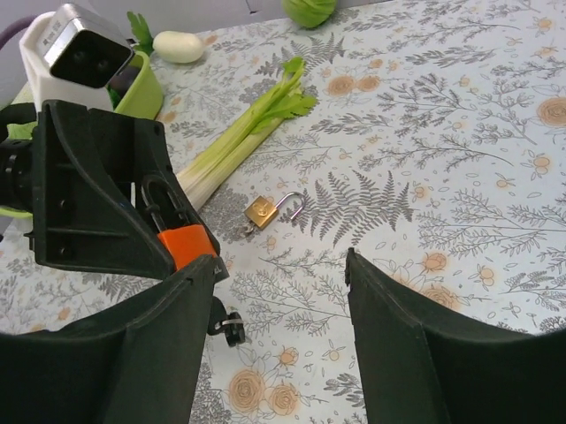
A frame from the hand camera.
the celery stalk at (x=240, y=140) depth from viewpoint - 49 centimetres
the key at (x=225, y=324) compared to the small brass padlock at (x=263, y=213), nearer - the key
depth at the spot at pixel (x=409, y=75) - 46 centimetres
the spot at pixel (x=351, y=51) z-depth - 52 centimetres
